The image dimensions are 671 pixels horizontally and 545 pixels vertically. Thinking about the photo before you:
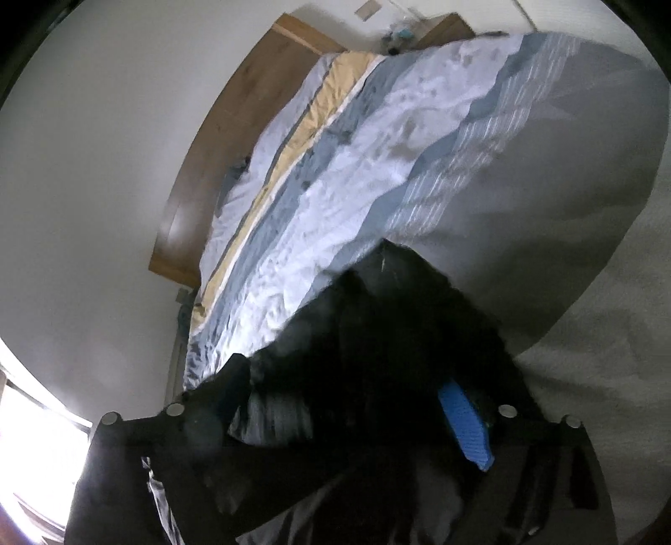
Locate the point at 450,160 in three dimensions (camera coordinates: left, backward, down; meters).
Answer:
(-0.124, -0.252, -0.144)

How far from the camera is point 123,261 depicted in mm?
1441

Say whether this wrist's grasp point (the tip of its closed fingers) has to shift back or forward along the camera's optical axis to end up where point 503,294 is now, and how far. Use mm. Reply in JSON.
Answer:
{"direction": "forward", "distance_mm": 37}

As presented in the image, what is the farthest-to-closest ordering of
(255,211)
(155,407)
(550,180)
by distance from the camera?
(155,407), (255,211), (550,180)

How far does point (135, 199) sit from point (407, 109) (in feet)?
5.59

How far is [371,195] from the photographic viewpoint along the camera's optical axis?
36.3 cm

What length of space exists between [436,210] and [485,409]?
22.4cm

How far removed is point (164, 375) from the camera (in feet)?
4.95

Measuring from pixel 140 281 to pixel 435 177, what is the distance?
2149mm

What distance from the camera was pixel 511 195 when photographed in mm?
181

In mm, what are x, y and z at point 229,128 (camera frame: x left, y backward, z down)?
(616, -1129, -867)

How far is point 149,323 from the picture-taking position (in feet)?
5.38

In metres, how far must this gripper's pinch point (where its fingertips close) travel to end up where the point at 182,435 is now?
0.09

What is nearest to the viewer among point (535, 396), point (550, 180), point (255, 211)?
point (535, 396)

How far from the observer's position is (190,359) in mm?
1123

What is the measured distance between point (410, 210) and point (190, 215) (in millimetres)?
1568

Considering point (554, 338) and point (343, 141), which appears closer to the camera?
point (554, 338)

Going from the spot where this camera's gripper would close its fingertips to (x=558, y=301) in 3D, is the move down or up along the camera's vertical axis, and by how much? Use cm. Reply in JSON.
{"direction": "up", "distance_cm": 2.6}

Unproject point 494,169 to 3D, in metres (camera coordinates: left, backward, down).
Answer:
(-0.148, -0.202, -0.114)

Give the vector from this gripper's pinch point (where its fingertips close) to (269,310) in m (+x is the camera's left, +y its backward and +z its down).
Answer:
(0.162, -0.425, 0.015)

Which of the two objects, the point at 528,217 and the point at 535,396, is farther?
the point at 528,217

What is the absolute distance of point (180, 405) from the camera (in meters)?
0.07

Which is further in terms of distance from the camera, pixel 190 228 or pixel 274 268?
pixel 190 228

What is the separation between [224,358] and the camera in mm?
722

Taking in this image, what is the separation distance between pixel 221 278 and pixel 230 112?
916 mm

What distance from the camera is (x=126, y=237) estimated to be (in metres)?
1.35

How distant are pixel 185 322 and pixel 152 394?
2.004 feet
